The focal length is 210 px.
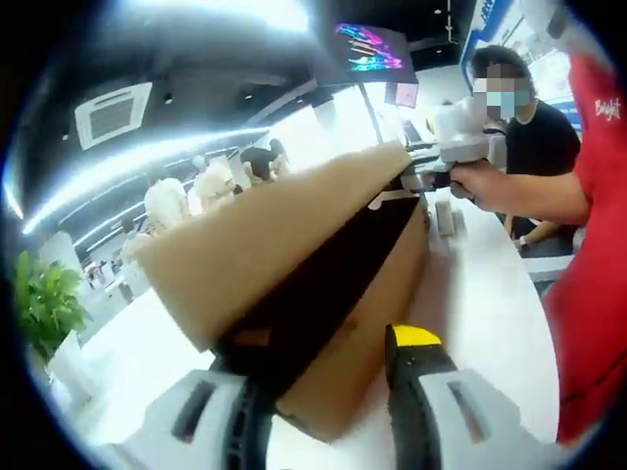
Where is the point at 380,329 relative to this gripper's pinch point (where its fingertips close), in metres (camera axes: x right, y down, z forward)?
(0.044, 0.022, 0.024)

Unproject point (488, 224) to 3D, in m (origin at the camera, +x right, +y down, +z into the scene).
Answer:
(0.298, -0.025, 0.297)

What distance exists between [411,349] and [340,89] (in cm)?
527.6

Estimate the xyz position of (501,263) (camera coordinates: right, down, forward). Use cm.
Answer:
(23.2, 3.5, 20.1)

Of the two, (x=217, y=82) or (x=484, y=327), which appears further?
(x=217, y=82)

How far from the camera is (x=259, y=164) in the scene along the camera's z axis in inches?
88.81

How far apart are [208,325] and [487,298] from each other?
24.8cm

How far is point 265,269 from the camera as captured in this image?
0.082 m

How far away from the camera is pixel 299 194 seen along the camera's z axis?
0.332ft

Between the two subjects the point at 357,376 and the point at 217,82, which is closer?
the point at 357,376

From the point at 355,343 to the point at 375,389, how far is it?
2.46 inches

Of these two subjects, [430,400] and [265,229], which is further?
[265,229]

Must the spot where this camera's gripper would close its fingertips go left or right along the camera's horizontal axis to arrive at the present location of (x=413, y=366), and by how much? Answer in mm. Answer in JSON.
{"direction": "right", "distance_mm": 36}

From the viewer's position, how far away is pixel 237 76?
2.125 m

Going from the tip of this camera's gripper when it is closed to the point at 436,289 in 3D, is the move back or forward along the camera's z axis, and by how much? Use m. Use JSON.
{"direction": "forward", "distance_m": 0.096}

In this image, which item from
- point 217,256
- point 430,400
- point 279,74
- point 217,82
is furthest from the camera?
point 279,74

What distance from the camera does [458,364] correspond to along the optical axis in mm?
123

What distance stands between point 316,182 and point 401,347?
9.5cm

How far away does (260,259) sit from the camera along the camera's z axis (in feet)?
0.266

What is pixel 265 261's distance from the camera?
0.083 m

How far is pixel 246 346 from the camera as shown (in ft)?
0.261

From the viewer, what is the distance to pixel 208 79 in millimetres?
1790

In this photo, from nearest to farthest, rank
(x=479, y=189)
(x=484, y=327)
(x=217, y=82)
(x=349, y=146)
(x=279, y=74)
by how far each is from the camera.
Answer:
(x=484, y=327), (x=479, y=189), (x=217, y=82), (x=279, y=74), (x=349, y=146)

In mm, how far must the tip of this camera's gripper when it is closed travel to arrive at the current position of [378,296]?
46

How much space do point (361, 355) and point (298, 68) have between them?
159.39 inches

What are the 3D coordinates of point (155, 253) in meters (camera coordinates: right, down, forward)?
(-0.059, 0.005, 0.052)

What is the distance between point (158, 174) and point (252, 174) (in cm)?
110.7
